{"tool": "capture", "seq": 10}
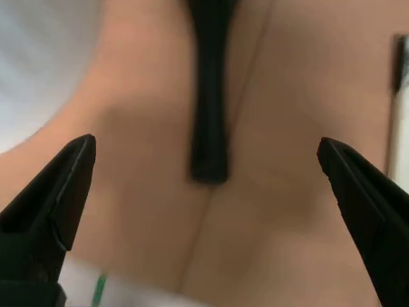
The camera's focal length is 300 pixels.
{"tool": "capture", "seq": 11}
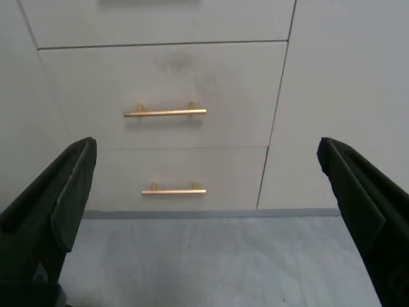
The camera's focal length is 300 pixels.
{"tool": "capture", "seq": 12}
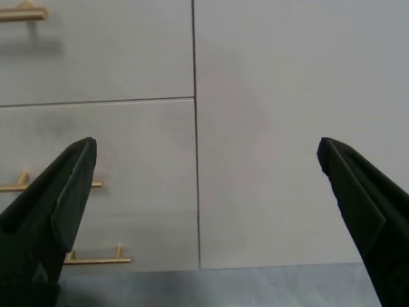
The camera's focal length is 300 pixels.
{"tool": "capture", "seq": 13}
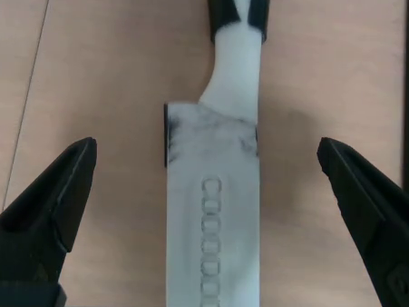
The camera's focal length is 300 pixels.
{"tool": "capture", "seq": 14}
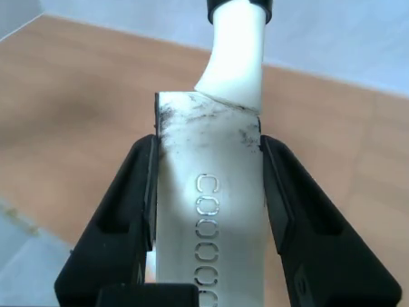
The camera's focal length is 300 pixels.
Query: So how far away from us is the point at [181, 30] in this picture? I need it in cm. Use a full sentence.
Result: The camera is separated from the point at [181, 30] by 80.6 cm.
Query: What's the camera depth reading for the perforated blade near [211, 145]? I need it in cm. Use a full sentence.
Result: In camera coordinates, the perforated blade near [211, 145] has a depth of 14.0 cm.
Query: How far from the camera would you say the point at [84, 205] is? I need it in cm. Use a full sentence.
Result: Looking through the camera, the point at [84, 205] is about 54.3 cm away.
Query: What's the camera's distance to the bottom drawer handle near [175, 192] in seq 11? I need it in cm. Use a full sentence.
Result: From the lens, the bottom drawer handle near [175, 192] in seq 11 is about 70.7 cm away.
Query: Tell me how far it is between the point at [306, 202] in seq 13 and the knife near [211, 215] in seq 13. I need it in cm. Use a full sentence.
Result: The 3D distance between the point at [306, 202] in seq 13 and the knife near [211, 215] in seq 13 comes to 5.7 cm.
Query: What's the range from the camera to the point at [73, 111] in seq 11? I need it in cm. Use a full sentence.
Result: The z-distance from the camera to the point at [73, 111] in seq 11 is 55.4 cm.
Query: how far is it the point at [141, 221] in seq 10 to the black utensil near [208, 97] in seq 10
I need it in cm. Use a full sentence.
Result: The Euclidean distance from the point at [141, 221] in seq 10 to the black utensil near [208, 97] in seq 10 measures 8.4 cm.
